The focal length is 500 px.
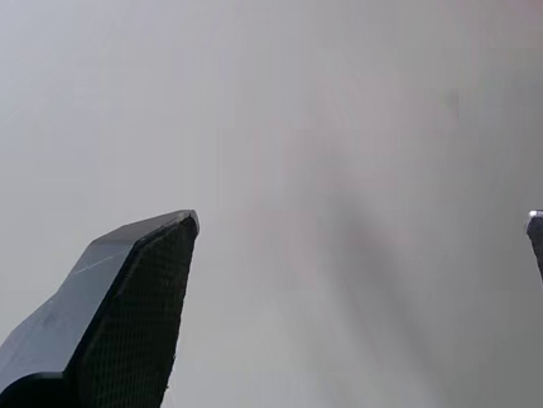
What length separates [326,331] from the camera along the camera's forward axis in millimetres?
157

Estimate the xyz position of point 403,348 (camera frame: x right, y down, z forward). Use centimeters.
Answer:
(4.1, 4.4, 15.1)

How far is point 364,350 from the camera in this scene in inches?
6.05

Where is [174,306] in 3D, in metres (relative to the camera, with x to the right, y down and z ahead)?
(-0.017, 0.018, 0.089)

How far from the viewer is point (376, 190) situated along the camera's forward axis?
166 mm

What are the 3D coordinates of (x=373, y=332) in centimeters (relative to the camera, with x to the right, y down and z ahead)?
(3.2, 4.0, 15.4)

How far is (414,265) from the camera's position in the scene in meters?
0.156

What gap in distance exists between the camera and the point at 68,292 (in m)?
0.067

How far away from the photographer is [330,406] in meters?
0.152

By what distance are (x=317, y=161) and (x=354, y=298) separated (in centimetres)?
4.9

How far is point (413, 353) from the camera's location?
0.491ft

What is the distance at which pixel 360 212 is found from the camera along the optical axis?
0.166m

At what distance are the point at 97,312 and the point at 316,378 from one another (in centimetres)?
10.5

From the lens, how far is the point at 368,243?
0.162m

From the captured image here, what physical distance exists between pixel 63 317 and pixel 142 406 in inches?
0.78
